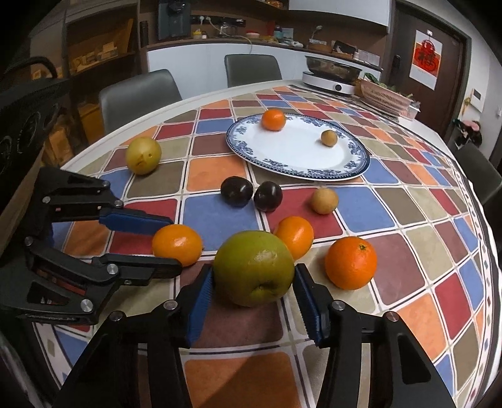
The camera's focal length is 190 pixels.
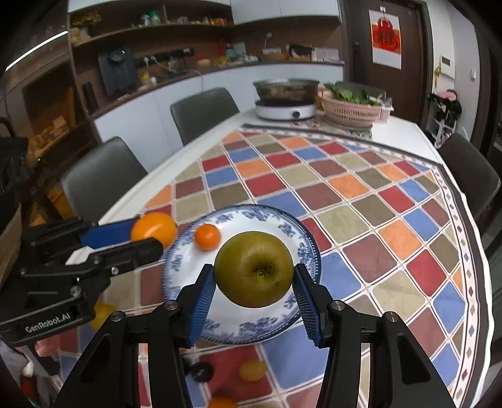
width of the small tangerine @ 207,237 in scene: 1.6 inches
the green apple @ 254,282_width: 1.8 inches
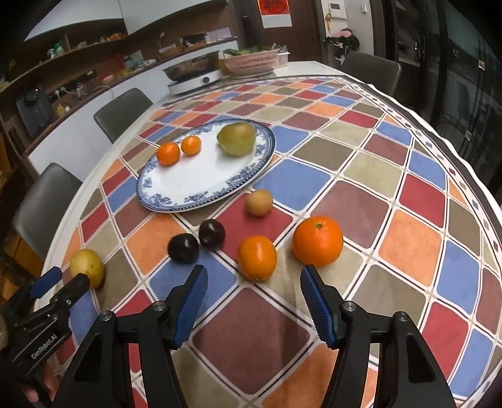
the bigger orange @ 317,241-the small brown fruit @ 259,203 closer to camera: The bigger orange
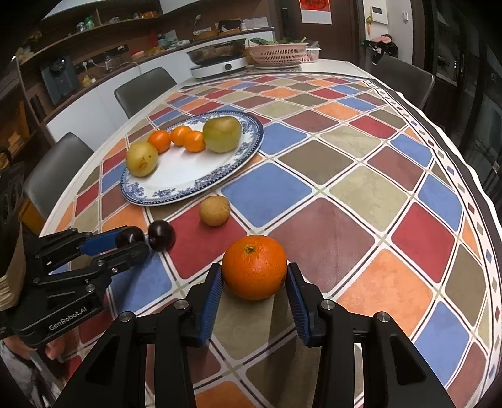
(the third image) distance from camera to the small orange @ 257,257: 5.4 inches
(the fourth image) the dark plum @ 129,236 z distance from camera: 5.6 inches
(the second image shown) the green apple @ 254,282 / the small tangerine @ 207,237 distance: 6.9 inches
